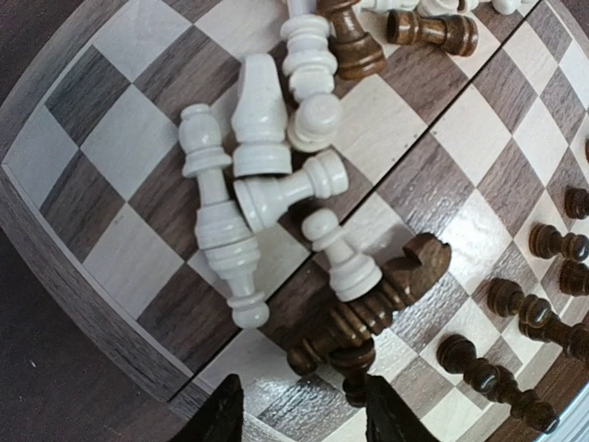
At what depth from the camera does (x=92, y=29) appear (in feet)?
0.283

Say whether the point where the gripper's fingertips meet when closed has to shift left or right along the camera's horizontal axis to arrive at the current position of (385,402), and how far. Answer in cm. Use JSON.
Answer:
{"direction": "right", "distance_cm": 2.1}

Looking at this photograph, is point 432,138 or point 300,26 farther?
point 432,138

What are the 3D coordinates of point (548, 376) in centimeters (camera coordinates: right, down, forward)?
(16.9, 10.1, 15.1)

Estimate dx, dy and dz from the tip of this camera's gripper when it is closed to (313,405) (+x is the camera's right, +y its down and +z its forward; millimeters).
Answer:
(3, 15, 14)

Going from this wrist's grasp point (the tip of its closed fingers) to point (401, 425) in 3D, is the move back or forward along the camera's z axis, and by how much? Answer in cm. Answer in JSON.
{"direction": "back", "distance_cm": 3.0}

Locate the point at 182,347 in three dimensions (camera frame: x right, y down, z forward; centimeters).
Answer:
(-4.3, 4.2, 10.0)

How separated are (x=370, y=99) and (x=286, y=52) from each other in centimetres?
3.3

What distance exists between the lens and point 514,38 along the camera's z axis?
0.101 m

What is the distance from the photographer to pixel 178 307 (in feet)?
0.325

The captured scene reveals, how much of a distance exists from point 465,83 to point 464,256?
2.66 inches

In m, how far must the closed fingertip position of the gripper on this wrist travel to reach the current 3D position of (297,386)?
0.014

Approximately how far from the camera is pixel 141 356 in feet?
0.326

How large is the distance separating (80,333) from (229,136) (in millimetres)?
122

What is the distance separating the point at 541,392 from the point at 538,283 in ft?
0.372

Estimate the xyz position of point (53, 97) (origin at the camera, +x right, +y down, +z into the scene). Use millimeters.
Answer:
(-99, -52, 88)

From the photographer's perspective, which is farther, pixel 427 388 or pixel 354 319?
pixel 427 388

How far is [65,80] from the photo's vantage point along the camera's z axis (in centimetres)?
8.8

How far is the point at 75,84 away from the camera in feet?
0.289

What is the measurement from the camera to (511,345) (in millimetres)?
115

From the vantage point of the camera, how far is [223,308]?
0.329ft

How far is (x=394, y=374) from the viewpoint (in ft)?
0.358

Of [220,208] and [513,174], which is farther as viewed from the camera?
[513,174]

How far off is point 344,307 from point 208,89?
8.4 centimetres

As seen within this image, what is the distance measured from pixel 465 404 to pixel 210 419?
116mm
